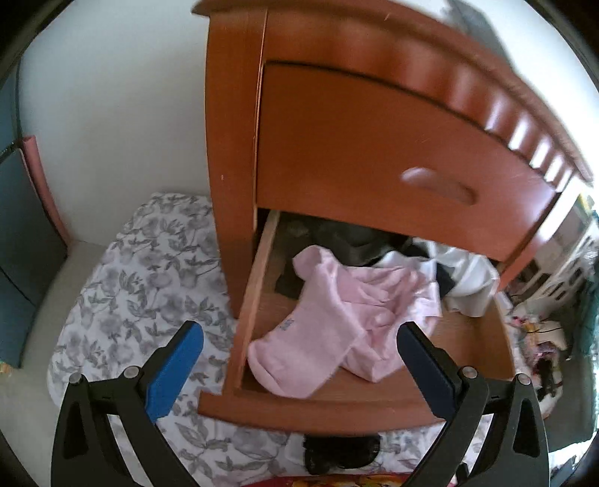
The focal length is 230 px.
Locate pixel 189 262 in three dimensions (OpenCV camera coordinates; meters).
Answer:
(-0.255, 0.011, 0.499)

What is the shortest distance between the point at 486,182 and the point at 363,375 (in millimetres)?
249

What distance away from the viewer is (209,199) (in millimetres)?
651

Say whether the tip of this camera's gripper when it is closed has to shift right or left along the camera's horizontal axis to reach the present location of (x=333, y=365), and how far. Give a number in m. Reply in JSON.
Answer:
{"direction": "right", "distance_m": 0.036}

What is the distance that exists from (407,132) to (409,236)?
149mm

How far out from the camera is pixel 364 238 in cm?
28.1

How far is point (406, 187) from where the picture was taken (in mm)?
199

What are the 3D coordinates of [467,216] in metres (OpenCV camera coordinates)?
(0.194, -0.047, 0.207)

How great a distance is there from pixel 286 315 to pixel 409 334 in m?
0.189

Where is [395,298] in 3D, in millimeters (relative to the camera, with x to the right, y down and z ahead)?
(111, 46, 241)

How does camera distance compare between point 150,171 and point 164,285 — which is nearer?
point 164,285

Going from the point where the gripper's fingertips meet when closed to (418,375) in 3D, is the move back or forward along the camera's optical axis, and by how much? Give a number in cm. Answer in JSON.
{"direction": "back", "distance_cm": 5.1}

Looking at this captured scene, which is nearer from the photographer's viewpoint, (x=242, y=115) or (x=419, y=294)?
(x=242, y=115)

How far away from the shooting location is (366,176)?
19.7 cm

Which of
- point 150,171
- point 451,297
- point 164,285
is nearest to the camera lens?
point 451,297

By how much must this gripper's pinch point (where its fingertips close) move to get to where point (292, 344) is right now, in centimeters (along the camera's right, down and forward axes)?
(-0.6, 5.5, 9.3)

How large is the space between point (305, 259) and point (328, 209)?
62mm

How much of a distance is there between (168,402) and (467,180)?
11.09 inches

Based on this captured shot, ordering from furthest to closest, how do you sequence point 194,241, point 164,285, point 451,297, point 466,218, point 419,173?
point 194,241
point 164,285
point 451,297
point 466,218
point 419,173

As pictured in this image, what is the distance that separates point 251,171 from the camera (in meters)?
0.198

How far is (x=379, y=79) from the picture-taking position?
5.03 inches

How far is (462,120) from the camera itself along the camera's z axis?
5.26 inches

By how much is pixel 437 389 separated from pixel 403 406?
0.302 ft

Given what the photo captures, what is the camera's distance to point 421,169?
0.596 feet

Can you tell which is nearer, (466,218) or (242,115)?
(242,115)

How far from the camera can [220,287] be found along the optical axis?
47.0cm

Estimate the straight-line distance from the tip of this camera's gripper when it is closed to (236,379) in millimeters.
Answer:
75
